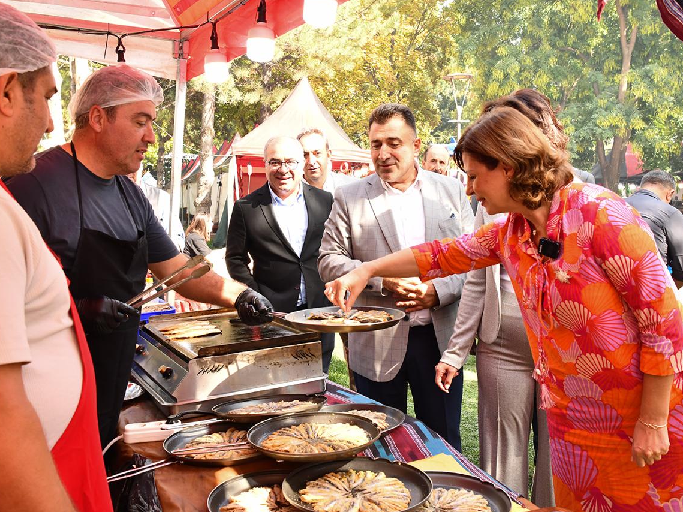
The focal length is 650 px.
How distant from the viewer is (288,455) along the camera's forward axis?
1737mm

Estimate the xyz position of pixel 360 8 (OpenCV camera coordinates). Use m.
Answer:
(0.57, -7.57, 20.07)

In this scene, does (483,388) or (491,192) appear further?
(483,388)

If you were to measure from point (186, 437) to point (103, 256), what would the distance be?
75 centimetres

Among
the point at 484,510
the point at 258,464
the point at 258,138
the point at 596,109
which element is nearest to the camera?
the point at 484,510

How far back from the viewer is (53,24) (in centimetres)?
510

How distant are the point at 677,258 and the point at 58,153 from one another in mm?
4041

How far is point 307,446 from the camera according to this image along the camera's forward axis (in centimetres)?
183

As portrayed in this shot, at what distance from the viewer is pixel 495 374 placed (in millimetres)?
3035

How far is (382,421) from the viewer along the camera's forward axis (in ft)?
7.10

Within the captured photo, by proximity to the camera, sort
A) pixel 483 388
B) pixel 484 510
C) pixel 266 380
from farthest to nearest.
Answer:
pixel 483 388
pixel 266 380
pixel 484 510

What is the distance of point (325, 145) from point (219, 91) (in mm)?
11891

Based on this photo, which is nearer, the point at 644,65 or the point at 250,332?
the point at 250,332

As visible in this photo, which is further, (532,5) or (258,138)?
(532,5)

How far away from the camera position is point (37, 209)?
230 cm

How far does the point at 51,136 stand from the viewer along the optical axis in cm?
1022

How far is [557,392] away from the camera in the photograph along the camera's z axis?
208 cm

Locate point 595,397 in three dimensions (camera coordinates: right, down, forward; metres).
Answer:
(0.75, 0.42, 1.98)

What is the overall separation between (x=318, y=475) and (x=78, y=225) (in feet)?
4.30

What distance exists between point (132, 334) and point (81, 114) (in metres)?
0.89

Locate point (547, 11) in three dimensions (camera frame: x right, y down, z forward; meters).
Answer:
(7.36, -8.76, 23.96)

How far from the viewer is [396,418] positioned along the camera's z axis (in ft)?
7.26

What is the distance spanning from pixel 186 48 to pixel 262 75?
12891 mm
